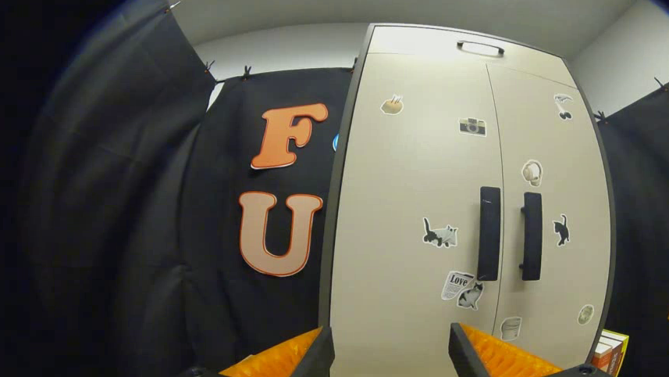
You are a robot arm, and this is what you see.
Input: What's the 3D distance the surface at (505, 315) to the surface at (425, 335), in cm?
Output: 12.4 centimetres
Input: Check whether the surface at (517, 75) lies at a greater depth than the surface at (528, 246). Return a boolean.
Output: True
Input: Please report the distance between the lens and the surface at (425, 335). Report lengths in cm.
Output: 27.6 centimetres
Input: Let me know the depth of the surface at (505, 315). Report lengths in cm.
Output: 25.0 centimetres
